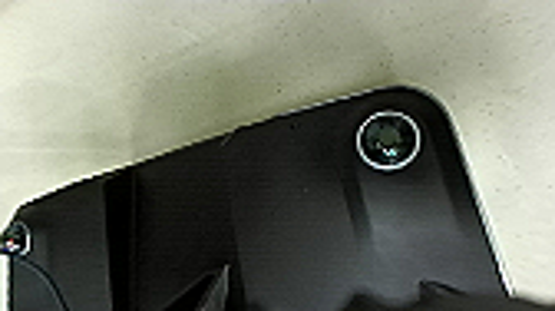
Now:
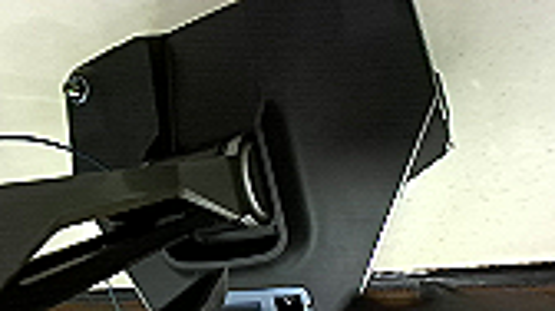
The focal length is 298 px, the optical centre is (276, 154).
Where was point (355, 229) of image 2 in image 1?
out of view
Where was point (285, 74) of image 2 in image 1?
[282, 275]
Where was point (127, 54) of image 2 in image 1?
[78, 199]
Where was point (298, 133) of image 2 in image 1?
out of view
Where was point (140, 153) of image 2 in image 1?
out of view
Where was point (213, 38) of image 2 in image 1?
[188, 180]
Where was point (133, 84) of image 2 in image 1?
[84, 241]
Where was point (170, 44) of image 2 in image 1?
[136, 180]
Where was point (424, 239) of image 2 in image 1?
out of view
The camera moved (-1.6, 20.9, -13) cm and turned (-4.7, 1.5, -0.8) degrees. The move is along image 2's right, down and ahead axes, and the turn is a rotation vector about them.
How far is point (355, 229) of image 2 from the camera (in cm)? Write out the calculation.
Same point in image 1: out of view, so can't triangulate
Estimated depth ~ 38.7 cm
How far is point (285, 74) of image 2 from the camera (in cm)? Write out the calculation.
Same point in image 1: (282, 275)
Lens distortion: small
With the camera's turn undone = (282, 275) rotated by (4.7, -1.5, 0.8) degrees = (273, 247)
Parallax in y = 247 - 74 = 173 px
Pixels from centre = 247 - 154 = 93 px
Depth = (focal length * move down - pixels from centre * move ahead) / parallax = (298 * 20.9 - 93 * (-13)) / 173 = (6228.2 - (-1209)) / 173 = 7437.2 / 173 = 43.0 cm
